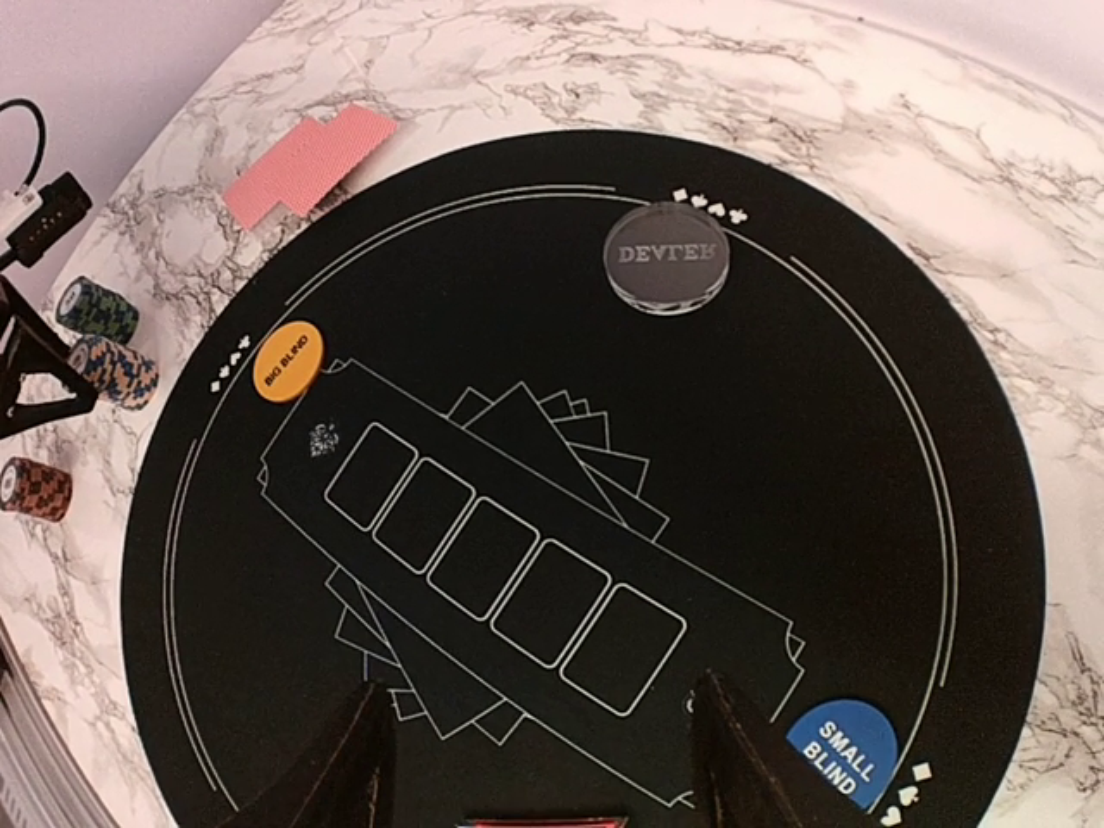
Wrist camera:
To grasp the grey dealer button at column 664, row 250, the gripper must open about 5.9 centimeters.
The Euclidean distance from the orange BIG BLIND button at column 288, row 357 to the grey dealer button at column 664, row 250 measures 20.9 centimeters.
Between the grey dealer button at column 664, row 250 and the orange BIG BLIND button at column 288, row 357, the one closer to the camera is the grey dealer button.
